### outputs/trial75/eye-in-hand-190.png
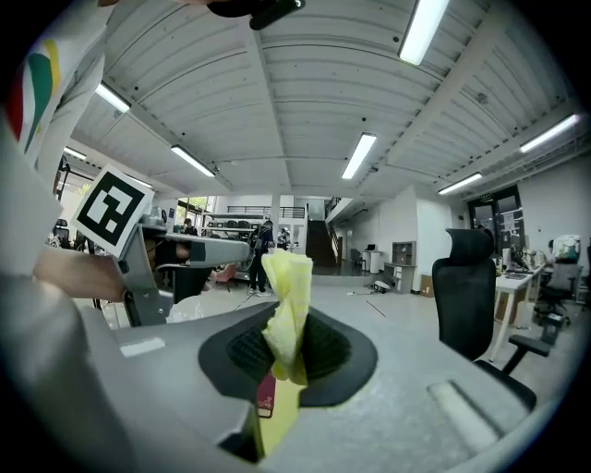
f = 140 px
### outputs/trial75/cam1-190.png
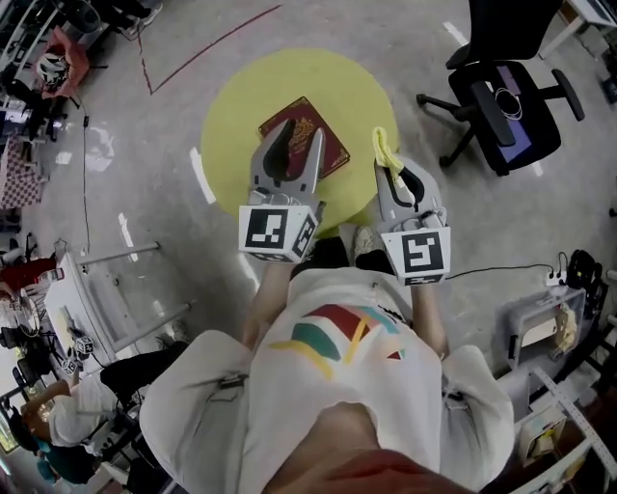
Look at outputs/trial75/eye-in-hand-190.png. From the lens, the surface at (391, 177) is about 2.8 m away.
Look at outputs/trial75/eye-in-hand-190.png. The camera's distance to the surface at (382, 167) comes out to 2.3 m.
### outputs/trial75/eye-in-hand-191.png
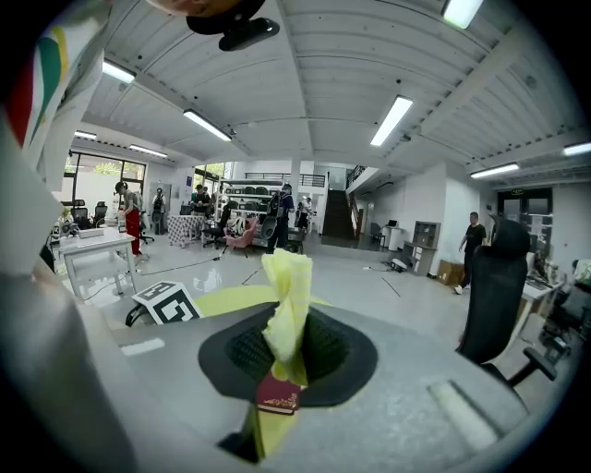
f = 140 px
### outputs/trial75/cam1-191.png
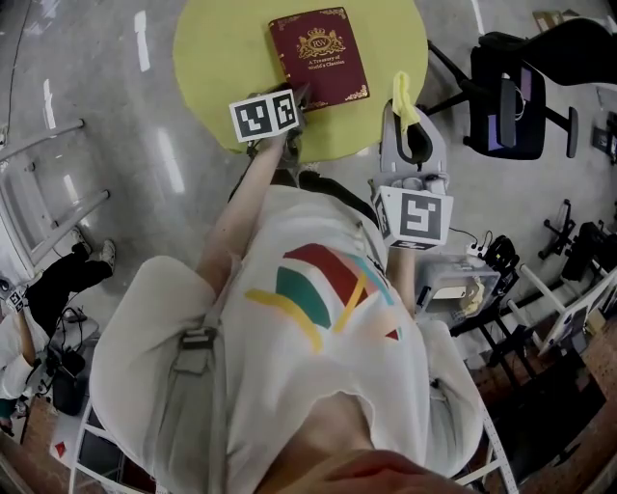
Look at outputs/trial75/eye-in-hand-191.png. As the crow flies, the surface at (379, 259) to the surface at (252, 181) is 4.0 m.
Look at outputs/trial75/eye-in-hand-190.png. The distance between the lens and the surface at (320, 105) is 1.4 m.
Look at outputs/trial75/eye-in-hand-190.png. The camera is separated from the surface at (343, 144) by 2.1 m.
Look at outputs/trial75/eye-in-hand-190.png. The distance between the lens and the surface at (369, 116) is 1.4 m.
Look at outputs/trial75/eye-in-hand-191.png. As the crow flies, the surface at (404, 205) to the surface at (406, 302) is 3.3 m.
